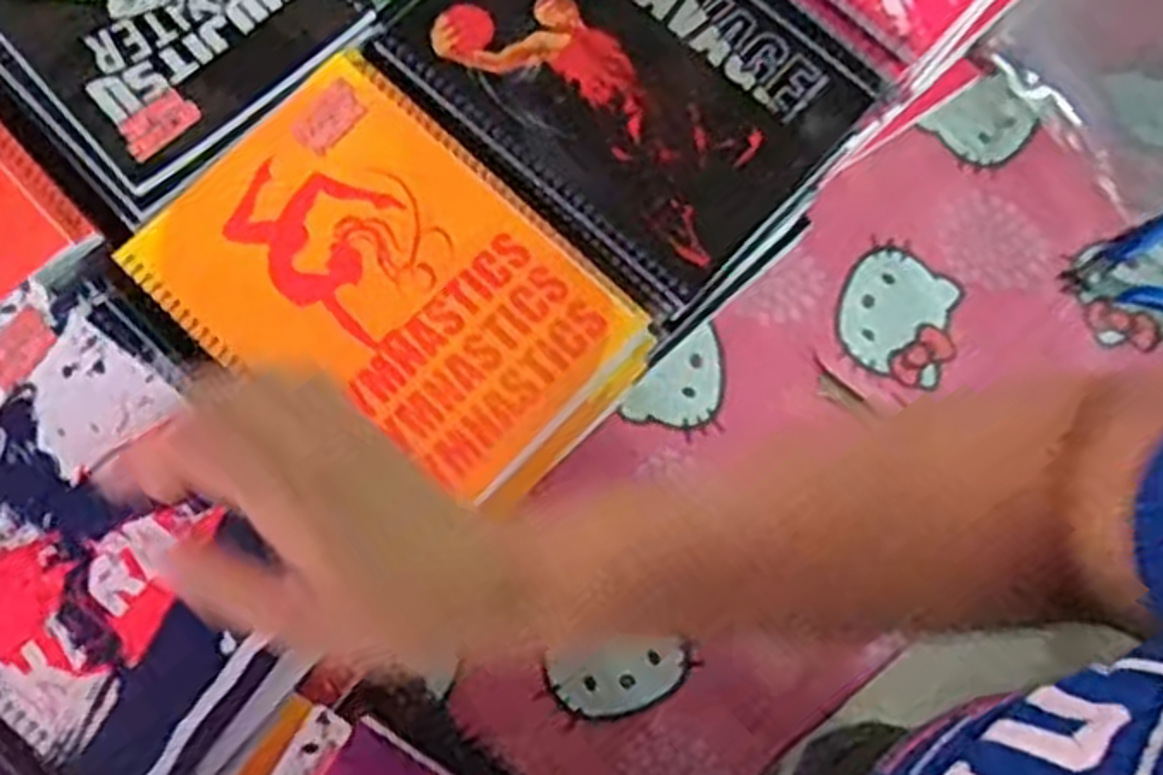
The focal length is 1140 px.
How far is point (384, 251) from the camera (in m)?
0.524
